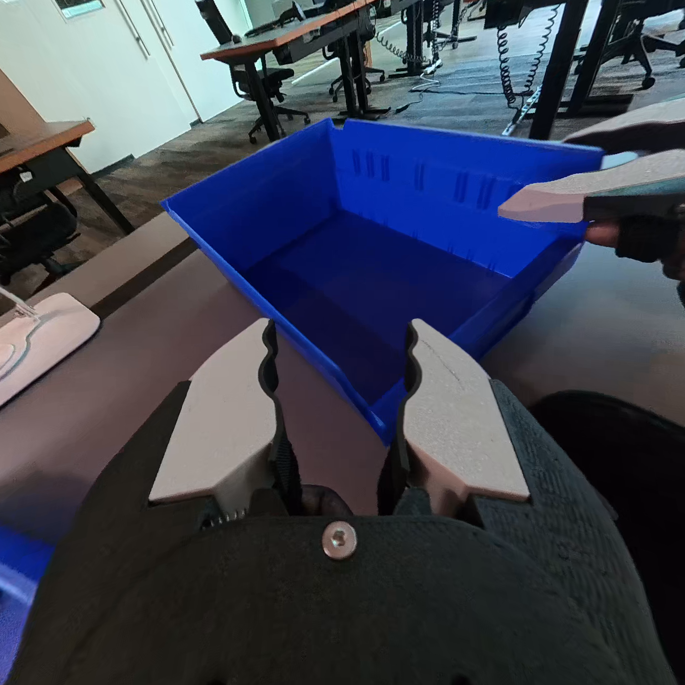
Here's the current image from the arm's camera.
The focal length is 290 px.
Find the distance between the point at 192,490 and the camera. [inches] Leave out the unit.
2.4
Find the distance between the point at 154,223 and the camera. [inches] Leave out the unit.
20.3
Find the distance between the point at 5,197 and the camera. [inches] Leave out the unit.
42.9
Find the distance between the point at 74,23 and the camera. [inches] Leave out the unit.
114.9
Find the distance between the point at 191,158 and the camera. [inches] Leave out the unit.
125.0
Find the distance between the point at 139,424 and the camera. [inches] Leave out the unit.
9.8
